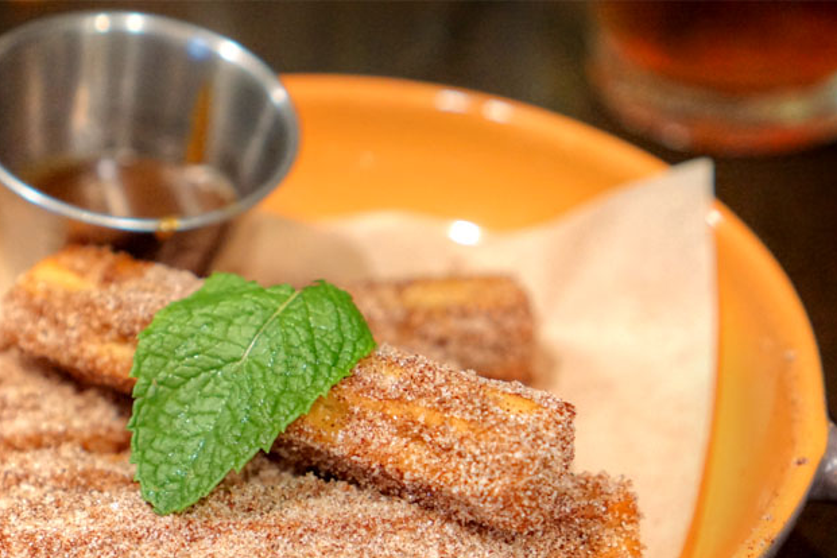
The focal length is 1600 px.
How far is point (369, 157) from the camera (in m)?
0.326
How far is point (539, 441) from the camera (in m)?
0.219
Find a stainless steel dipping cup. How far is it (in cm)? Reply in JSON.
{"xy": [121, 128], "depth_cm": 31.4}
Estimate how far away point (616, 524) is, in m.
0.226
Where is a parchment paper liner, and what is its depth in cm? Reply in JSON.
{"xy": [589, 343], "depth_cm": 28.9}
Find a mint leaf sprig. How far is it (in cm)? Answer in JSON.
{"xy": [233, 379], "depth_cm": 22.8}
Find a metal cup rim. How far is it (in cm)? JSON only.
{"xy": [127, 27], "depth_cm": 30.7}
